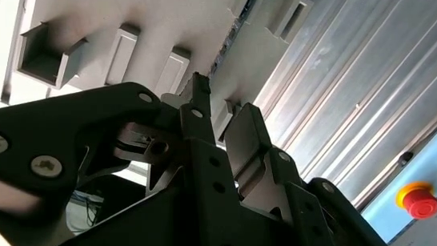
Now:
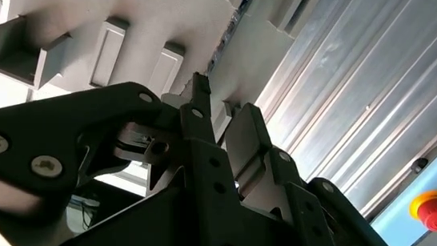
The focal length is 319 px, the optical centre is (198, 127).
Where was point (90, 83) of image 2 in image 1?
[105, 84]
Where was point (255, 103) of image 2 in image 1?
[254, 102]
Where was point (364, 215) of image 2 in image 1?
[356, 206]
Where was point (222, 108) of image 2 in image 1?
[224, 106]
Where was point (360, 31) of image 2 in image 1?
[349, 36]
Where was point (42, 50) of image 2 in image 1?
[64, 54]
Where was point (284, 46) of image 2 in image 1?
[280, 50]
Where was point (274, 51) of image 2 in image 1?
[271, 55]
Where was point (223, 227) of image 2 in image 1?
on the gripper
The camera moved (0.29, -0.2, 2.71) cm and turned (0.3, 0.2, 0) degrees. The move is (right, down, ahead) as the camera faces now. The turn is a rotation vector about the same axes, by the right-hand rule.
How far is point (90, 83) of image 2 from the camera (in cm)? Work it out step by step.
Same point in image 1: (105, 84)
Lens distortion: small
With the camera's turn undone = (105, 84) rotated by (-0.3, -0.2, 0) degrees = (104, 86)
Shift in x = 104 - 90 = 14 px
Pixels from centre = 104 - 198 = -94 px
Depth = (focal length * move right - pixels from centre * move ahead) / shift = (319 * 0.29 - (-94) * 2.71) / 14 = (92.51 - (-254.74)) / 14 = 347.25 / 14 = 24.8 cm
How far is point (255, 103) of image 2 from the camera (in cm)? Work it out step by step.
Same point in image 1: (254, 102)
Lens distortion: small
With the camera's turn undone = (254, 102) rotated by (-0.3, -0.2, 0) degrees = (253, 104)
Shift in x = 253 - 255 = -2 px, too small to triangulate
Depth by eye: about 28.1 cm
